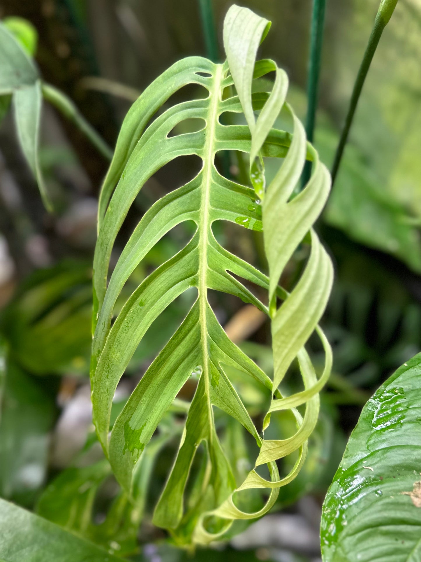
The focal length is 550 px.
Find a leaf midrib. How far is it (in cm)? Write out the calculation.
Location: (206, 227)
Edges: (209, 438), (220, 64)
Size in pixels = sqrt((220 - 209)^2 + (438 - 64)^2) = 374 px
True size ≈ 22.1 cm
Depth = focal length * true size / size in pixels = 550 * 22.1 / 374 = 32.5 cm
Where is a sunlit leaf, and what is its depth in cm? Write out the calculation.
Location: (209, 269)
Edges: (193, 540), (232, 9)
Size in pixels = sqrt((232 - 193)^2 + (540 - 9)^2) = 532 px
True size ≈ 31.3 cm
Depth = focal length * true size / size in pixels = 550 * 31.3 / 532 = 32.4 cm
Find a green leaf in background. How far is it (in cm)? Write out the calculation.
Location: (31, 130)
Edges: (25, 87), (47, 209)
Size in pixels = sqrt((47 - 25)^2 + (209 - 87)^2) = 124 px
True size ≈ 9.9 cm
Depth = focal length * true size / size in pixels = 550 * 9.9 / 124 = 43.9 cm
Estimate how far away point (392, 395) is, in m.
0.310
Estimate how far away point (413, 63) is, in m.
0.604
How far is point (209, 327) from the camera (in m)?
0.326
